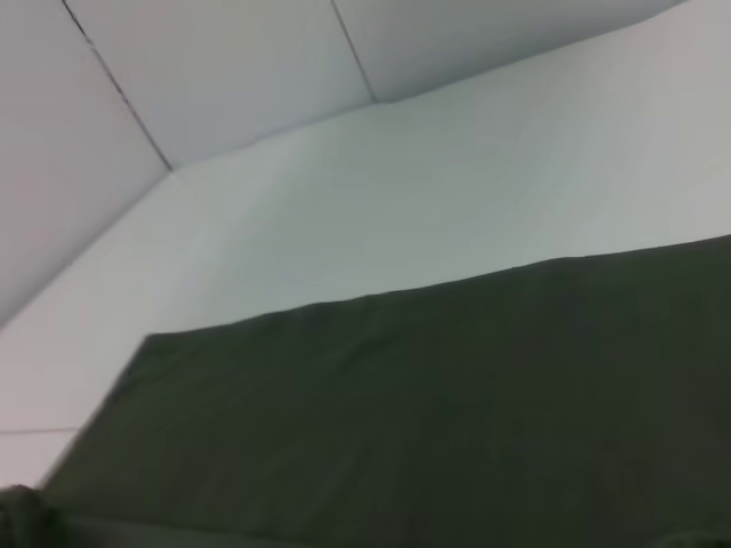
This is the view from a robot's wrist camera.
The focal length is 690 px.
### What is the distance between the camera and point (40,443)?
58.6 centimeters

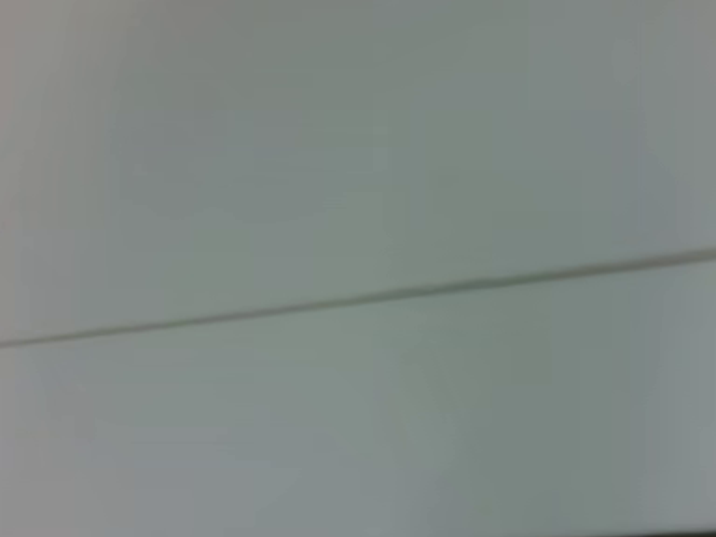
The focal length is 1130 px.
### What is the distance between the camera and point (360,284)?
41.1 centimeters

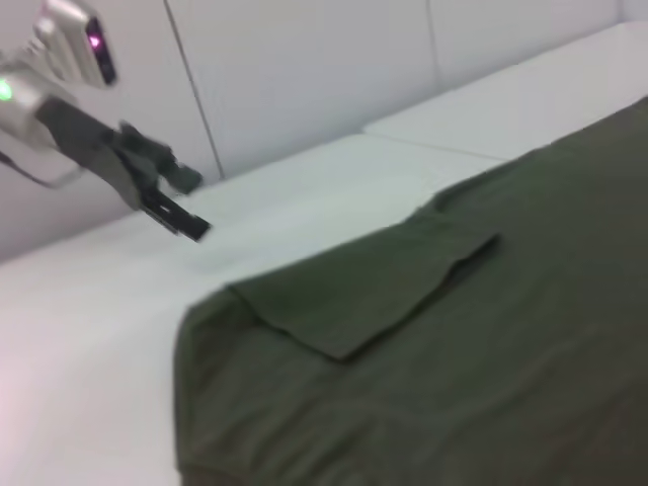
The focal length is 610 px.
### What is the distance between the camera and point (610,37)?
106.5 centimeters

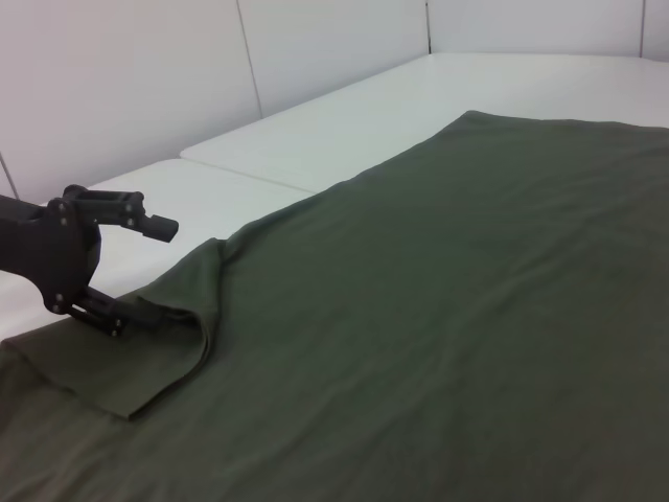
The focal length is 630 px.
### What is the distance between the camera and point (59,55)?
81.5 centimeters

